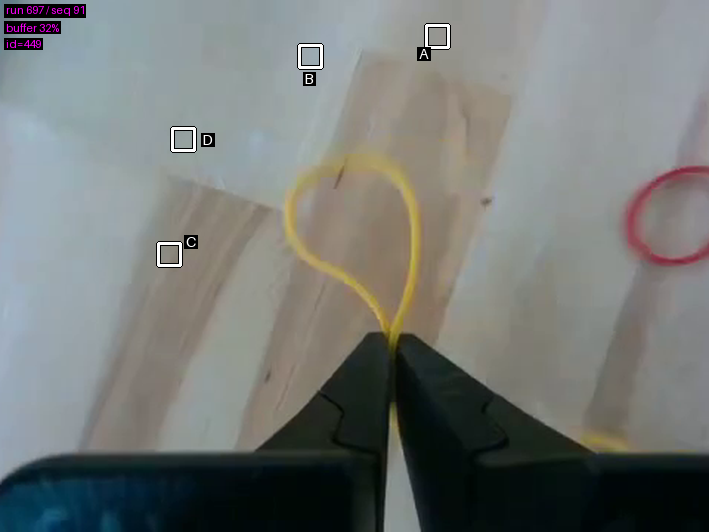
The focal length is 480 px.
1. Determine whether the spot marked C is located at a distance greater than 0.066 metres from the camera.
yes
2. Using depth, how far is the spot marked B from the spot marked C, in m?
Just about 0.067 metres.
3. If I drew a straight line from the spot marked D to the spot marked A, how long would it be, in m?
It comes to 0.075 metres.
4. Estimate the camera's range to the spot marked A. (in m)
The depth is 0.128 metres.
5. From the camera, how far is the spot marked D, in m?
The spot marked D sits about 0.133 metres away.
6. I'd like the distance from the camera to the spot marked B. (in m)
It's about 0.130 metres away.
